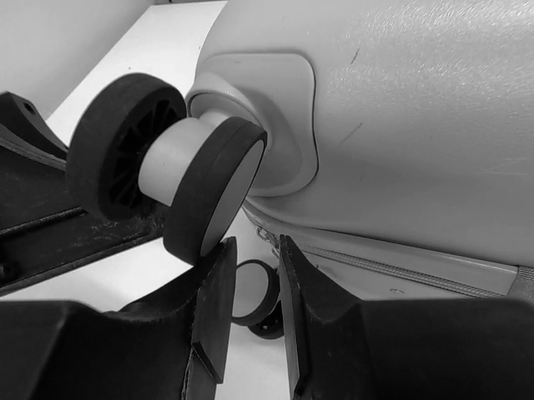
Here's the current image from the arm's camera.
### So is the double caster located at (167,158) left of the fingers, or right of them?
left

